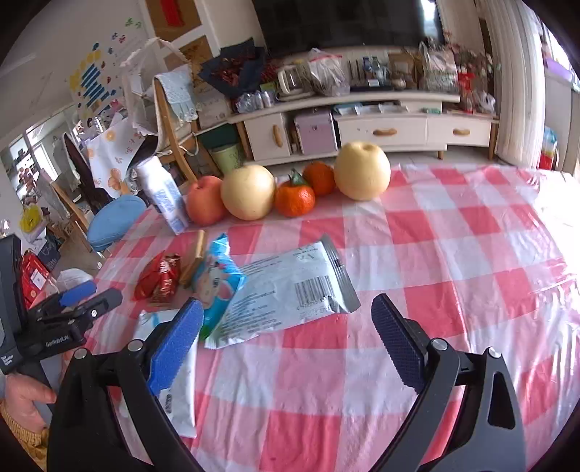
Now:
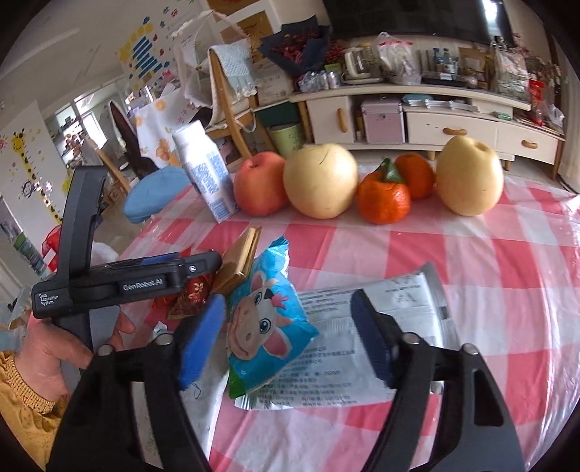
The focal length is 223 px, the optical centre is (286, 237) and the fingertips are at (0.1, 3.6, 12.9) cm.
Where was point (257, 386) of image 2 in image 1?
[216, 325]
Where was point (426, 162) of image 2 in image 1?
[328, 166]
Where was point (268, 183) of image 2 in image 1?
[210, 200]
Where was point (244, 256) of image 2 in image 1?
[200, 246]
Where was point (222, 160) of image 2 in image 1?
[175, 185]
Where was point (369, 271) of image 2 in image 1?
[286, 248]
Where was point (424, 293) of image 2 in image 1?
[321, 252]
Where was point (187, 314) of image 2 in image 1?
[162, 303]
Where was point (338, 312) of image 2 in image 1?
[263, 272]
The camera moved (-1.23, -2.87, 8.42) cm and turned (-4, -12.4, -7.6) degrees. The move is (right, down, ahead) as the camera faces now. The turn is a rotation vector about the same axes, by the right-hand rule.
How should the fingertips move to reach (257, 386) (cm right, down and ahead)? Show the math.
In image 1: (216, 325)
Lens distortion: too large to triangulate
Depth by eye ≈ 10.7 cm
Right of the camera ≈ -1.7 cm
Down from the camera ≈ 8.6 cm
From the fingertips = (right, down, depth) - fingertips = (-1.7, 8.6, 10.7) - (0.1, 3.6, 12.9) = (-1.8, 5.0, -2.2) cm
Between the fingers? no
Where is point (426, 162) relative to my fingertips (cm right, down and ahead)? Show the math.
In image 1: (328, 166)
Lens distortion: too large to triangulate
Depth by eye ≈ 18.9 cm
Right of the camera ≈ 14.6 cm
Down from the camera ≈ -7.7 cm
From the fingertips = (right, down, depth) - fingertips = (14.6, -7.7, 18.9) - (0.1, 3.6, 12.9) = (14.5, -11.3, 6.0) cm
Between the fingers? no
